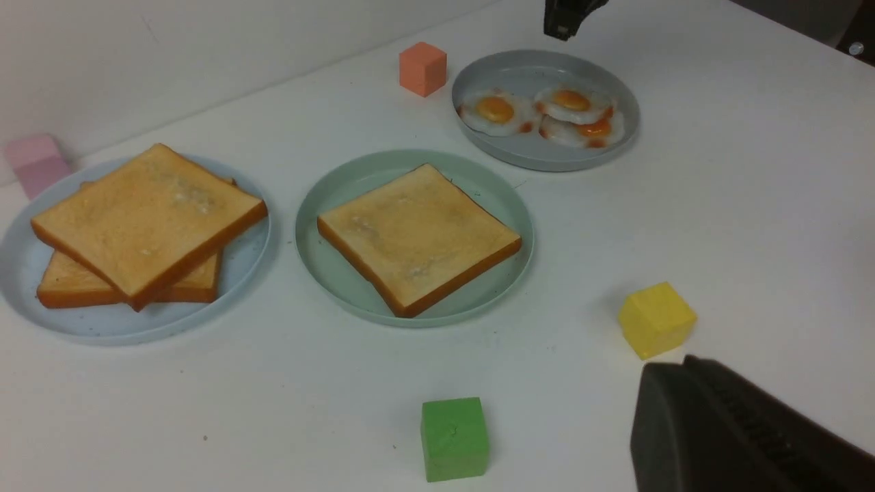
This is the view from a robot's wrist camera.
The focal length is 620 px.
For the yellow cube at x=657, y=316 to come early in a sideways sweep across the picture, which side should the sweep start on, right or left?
right
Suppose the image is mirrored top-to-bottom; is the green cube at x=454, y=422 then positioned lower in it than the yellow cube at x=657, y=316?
no
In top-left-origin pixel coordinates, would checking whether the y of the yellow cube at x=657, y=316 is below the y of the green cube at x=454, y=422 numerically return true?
yes
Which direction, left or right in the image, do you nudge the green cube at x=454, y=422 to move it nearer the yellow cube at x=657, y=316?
right
